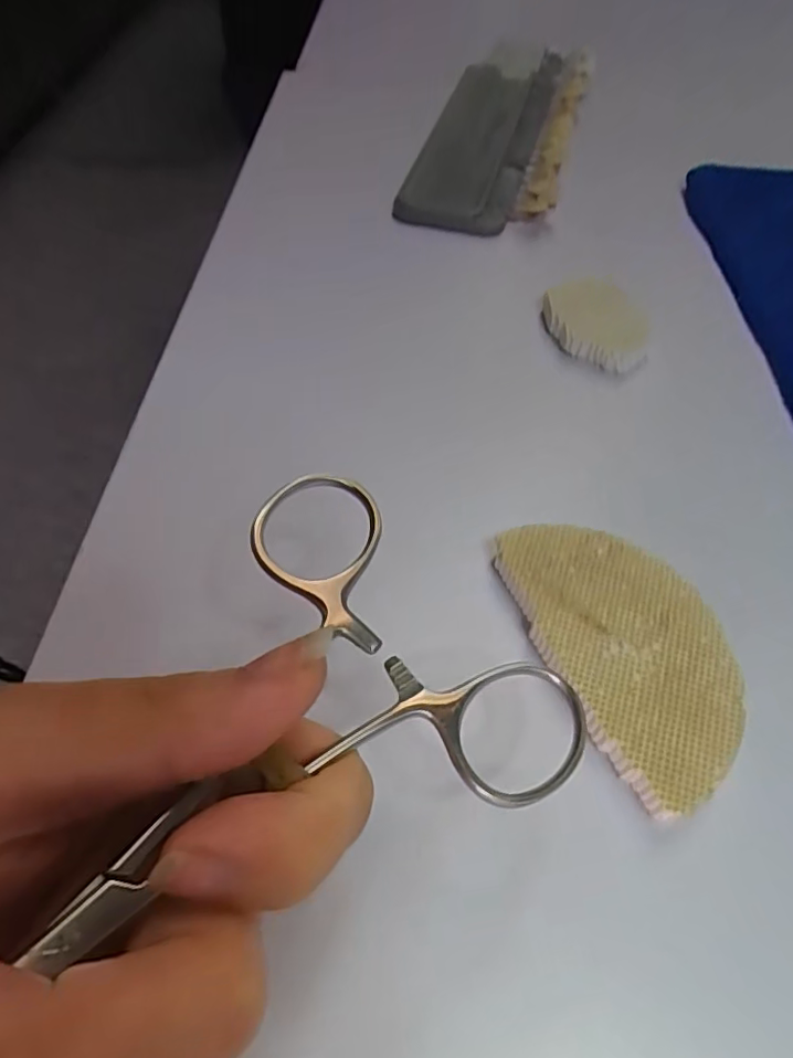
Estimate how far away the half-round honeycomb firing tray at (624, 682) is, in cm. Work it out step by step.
Edges: (523, 526), (697, 807)
Actual size: about 8.3 cm
Size in pixels = sqrt((697 - 523)^2 + (807 - 526)^2) = 331 px
Focal length: about 630 px
Depth = focal length * actual size / size in pixels = 630 * 8.3 / 331 = 15.8 cm
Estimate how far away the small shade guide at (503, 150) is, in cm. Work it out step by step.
Edges: (516, 43), (464, 233)
Actual size: about 9.8 cm
Size in pixels = sqrt((516 - 464)^2 + (233 - 43)^2) = 197 px
Depth = focal length * actual size / size in pixels = 630 * 9.8 / 197 = 31.3 cm
